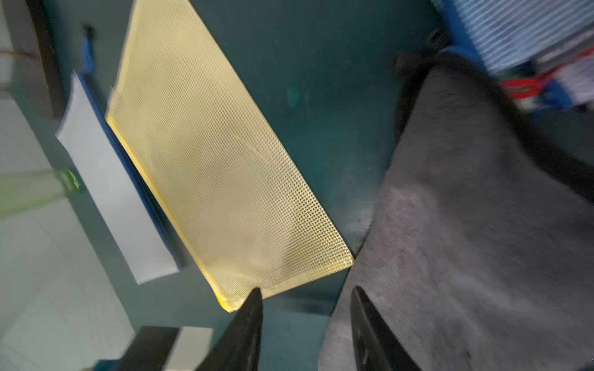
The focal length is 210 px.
Checking: how far is point column 141, row 152 from my camera right now?
a: 16.4 cm b: 30.9 cm
b: 30.9 cm

Let me check the distance from point column 242, row 73 to point column 141, row 152.
a: 21.6 cm b: 40.4 cm
a: 21.6 cm

Which of point column 58, row 253 or point column 242, row 73 is the shorter distance from the camera?
a: point column 58, row 253 b: point column 242, row 73
b: point column 242, row 73

Is point column 445, row 270 farther from the camera than point column 357, row 300, or is it the other way around?
a: point column 445, row 270 b: point column 357, row 300
a: point column 445, row 270

How far would I have to move to get from point column 357, row 300 to point column 86, row 164 in a straight line?
a: 55.0 cm b: 104.6 cm c: 198.6 cm d: 29.0 cm
a: 55.0 cm

Tell me the distance between the camera and point column 233, row 53.
a: 29.1 cm b: 19.7 cm c: 9.1 cm d: 13.4 cm
b: 19.7 cm

distance point column 233, row 53 and point column 445, row 270
a: 39.7 cm b: 66.1 cm c: 23.9 cm
c: 23.9 cm

